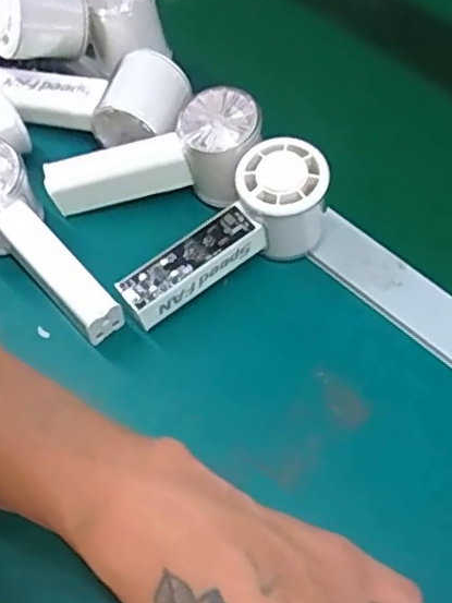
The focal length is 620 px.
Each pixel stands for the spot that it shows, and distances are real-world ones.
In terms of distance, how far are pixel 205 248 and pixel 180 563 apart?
229 millimetres

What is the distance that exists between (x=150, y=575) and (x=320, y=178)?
0.264 meters

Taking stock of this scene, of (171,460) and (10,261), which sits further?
(10,261)

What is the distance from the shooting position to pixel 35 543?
0.331 m

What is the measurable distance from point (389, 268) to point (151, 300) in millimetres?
164

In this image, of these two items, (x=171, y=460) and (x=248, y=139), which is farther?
(x=248, y=139)

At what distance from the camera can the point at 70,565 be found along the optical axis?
12.73 inches

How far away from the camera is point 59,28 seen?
19.07 inches

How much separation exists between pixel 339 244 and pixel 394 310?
0.204ft

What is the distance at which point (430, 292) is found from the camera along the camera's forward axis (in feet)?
1.358

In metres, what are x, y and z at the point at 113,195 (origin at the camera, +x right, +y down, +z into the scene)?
(-0.077, -0.070, 0.445)

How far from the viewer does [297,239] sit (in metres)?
0.413

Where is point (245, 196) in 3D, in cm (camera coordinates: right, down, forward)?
(1.3, -6.2, 39.3)

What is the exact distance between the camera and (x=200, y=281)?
40.0cm

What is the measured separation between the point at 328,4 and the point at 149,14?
217mm

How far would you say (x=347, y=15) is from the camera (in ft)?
2.019

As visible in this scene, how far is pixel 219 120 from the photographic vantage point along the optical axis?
42.0 cm

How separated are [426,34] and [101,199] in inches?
14.35

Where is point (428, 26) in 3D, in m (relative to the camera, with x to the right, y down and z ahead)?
(0.189, -0.250, 0.611)

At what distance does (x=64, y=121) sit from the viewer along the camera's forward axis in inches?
18.54
